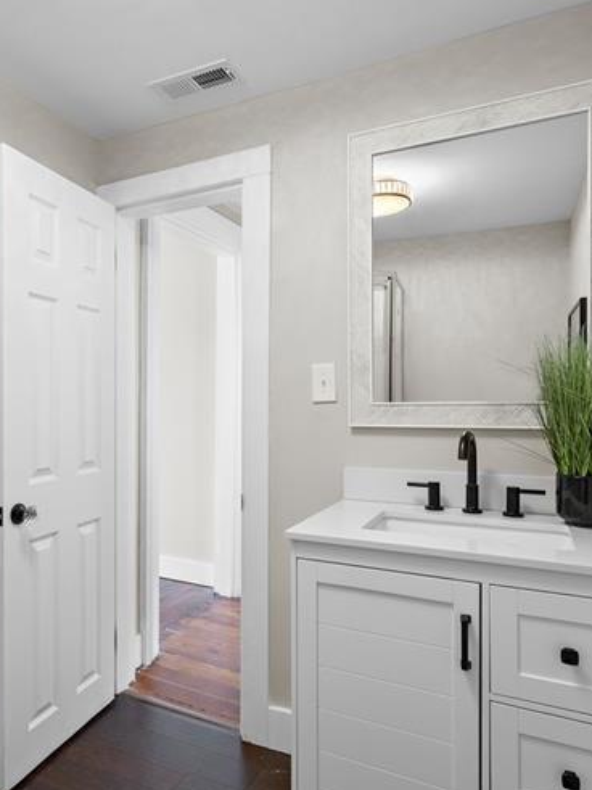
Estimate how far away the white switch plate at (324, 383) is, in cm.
205.1
